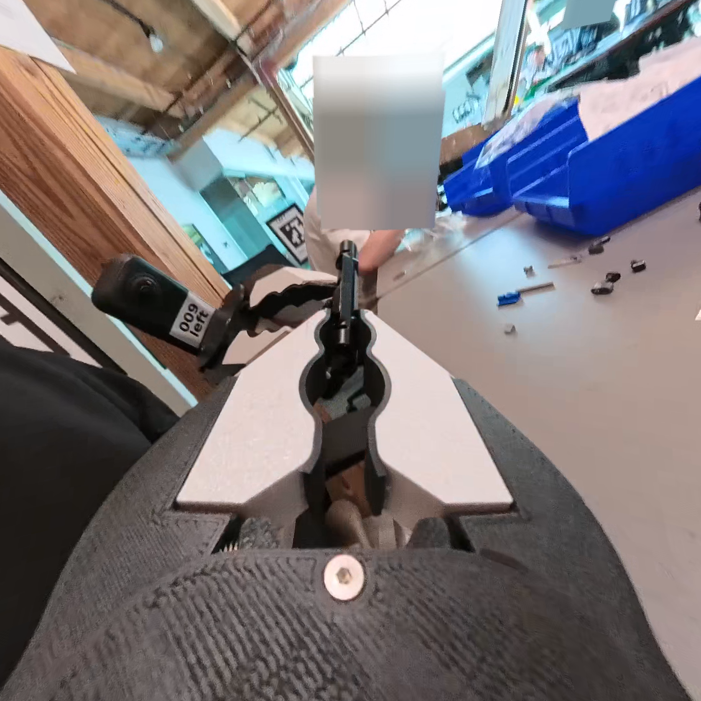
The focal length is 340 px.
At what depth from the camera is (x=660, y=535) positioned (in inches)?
5.93

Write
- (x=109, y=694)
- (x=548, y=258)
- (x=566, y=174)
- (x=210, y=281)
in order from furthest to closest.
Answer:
(x=210, y=281) → (x=566, y=174) → (x=548, y=258) → (x=109, y=694)

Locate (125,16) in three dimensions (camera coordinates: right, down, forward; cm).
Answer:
(-209.7, -312.3, 302.3)

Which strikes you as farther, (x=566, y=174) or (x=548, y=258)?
(x=566, y=174)

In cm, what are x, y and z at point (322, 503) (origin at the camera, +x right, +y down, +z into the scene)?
(-2.8, 15.6, 34.8)

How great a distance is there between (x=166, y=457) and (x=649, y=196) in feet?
1.646

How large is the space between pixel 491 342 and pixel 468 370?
4.3 cm

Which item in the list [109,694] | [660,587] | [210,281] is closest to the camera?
[109,694]

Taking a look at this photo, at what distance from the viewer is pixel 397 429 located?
7.9 cm

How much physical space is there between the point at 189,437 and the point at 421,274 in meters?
0.653

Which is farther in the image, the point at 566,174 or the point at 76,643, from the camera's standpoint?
the point at 566,174

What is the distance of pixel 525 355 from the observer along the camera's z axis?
0.296m

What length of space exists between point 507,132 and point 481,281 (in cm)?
48.3

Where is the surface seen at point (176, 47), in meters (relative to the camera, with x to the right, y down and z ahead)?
(-1.986, -3.459, 3.714)

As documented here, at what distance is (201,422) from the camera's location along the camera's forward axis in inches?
3.12

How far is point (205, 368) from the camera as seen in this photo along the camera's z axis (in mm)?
256

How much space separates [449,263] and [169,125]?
214.12 inches

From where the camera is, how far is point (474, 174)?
838 millimetres

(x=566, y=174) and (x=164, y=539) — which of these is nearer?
(x=164, y=539)

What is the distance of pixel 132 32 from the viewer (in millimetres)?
3200

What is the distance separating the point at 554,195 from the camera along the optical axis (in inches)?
21.02

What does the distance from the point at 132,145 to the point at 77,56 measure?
0.882 meters

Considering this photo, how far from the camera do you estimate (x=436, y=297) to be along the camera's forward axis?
52.9cm
